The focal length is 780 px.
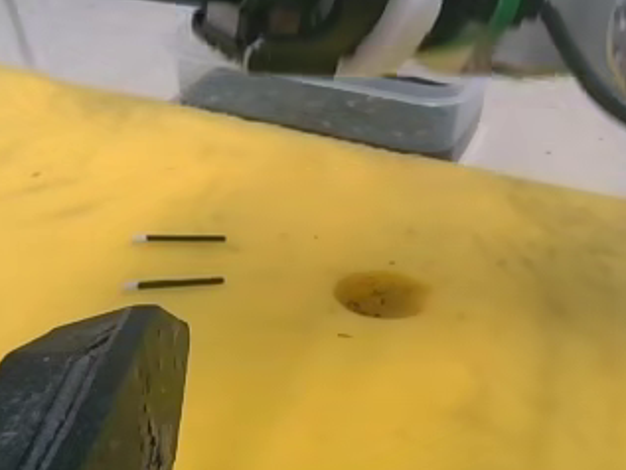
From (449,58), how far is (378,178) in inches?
6.33

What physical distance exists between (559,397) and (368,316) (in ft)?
0.28

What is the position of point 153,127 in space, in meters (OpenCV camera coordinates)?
(-0.093, -0.063, 0.474)

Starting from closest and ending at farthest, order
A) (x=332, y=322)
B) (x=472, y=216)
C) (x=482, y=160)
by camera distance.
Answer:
(x=332, y=322)
(x=472, y=216)
(x=482, y=160)

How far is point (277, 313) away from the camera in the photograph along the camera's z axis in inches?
12.97

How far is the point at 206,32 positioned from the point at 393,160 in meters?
0.24

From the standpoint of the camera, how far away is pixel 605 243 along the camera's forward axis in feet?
1.26

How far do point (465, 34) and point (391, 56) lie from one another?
0.04m

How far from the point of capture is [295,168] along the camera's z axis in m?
0.43

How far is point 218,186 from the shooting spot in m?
0.42

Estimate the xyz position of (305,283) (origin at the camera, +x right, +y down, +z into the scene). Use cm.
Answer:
(-0.3, 2.2, 34.7)

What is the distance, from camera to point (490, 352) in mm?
312

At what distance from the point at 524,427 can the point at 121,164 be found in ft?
0.86

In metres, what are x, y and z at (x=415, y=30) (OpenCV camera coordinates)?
(0.031, -0.059, 0.230)

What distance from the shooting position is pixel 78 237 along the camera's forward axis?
372mm

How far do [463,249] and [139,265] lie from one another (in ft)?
0.49

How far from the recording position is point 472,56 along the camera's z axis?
0.27 m

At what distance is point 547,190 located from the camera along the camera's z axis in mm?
425

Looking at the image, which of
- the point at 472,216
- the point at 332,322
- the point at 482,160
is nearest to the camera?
the point at 332,322

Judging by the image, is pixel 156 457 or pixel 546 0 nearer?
pixel 156 457

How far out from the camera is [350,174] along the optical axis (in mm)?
433

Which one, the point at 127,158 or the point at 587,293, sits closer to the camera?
the point at 587,293

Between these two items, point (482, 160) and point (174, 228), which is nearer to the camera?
point (174, 228)
